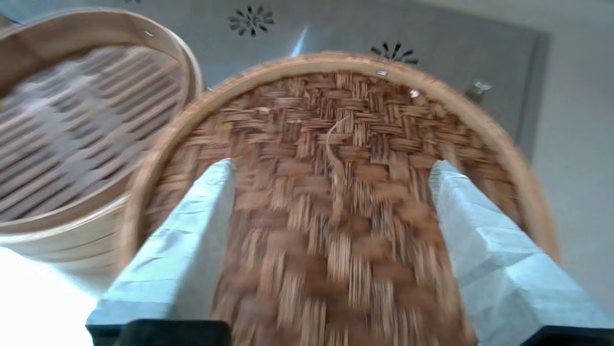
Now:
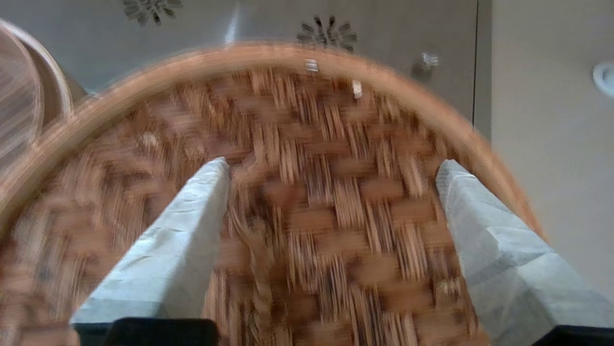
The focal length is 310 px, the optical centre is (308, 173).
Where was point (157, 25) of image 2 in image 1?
[253, 36]
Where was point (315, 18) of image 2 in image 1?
[384, 44]
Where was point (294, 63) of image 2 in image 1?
[369, 71]
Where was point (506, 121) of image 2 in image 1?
[550, 147]
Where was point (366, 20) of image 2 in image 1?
[429, 48]
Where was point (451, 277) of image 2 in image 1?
hidden
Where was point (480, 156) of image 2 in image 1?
[506, 152]
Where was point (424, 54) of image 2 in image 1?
[478, 81]
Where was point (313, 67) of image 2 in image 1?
[383, 75]
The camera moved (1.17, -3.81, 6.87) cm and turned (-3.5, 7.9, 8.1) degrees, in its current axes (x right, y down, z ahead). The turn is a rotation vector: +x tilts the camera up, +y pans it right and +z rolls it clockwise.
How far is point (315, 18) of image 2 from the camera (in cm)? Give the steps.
In image 1: (384, 44)
Lens distortion: small
With the camera's turn undone = (384, 44) rotated by (3.5, -7.9, -8.1) degrees = (321, 17)
Shift in x = 321 - 315 = 6 px, too small to triangulate
Depth by eye ≈ 47.0 cm
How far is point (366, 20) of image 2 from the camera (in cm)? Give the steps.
In image 1: (429, 48)
Lens distortion: small
With the camera's turn undone = (429, 48) rotated by (3.5, -7.9, -8.1) degrees = (365, 18)
Shift in y = 18 - 20 = -2 px, too small to triangulate
Depth by eye ≈ 46.7 cm
